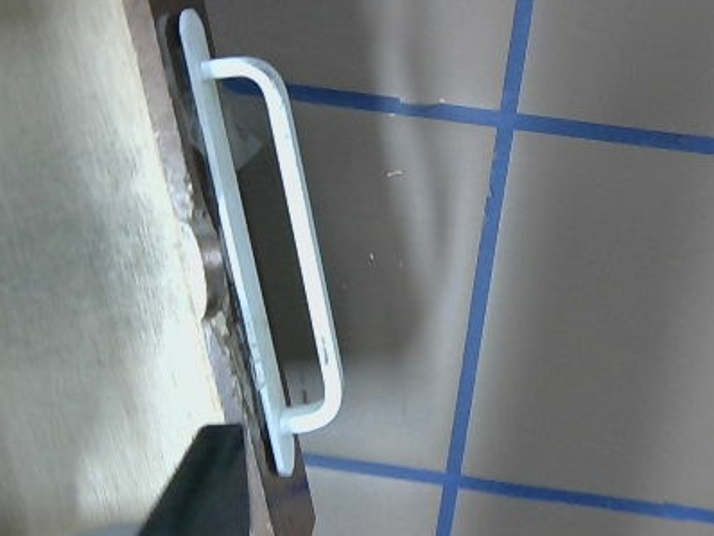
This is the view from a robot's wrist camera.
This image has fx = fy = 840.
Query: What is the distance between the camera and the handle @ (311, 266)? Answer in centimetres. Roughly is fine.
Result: 35
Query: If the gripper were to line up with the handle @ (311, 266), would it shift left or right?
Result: left
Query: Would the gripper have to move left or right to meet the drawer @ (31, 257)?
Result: left
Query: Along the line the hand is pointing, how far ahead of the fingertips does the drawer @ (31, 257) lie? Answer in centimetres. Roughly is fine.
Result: 23
